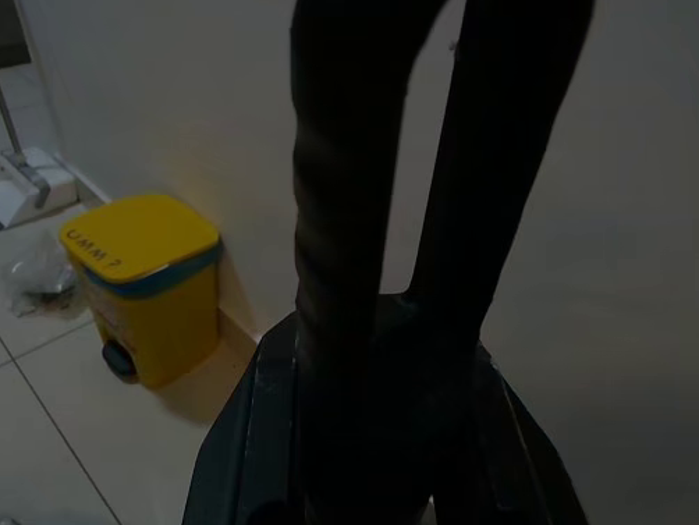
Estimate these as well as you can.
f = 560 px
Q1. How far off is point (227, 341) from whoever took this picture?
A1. Approximately 102.4 centimeters

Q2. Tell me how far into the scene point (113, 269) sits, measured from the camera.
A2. Approximately 79.4 centimeters

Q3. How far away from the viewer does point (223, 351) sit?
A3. Approximately 102.8 centimeters

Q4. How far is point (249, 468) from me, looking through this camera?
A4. Approximately 6.8 centimeters

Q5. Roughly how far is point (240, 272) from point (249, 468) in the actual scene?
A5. Approximately 85.5 centimeters

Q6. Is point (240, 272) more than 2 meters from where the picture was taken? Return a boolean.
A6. False

